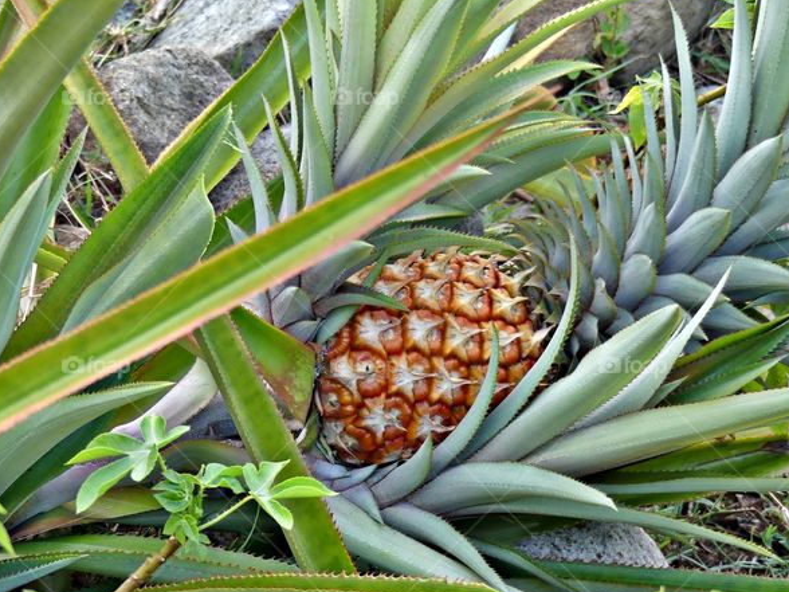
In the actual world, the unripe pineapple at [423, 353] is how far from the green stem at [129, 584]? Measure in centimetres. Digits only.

28.6

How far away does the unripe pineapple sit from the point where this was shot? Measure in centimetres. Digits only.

102.5

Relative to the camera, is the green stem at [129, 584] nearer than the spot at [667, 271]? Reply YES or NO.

YES.

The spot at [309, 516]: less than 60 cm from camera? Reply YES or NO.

NO.

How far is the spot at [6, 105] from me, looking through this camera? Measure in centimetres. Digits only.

78.3

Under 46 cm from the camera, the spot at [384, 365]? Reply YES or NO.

NO.

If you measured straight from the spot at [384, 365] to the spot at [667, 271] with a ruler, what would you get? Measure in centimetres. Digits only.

19.1

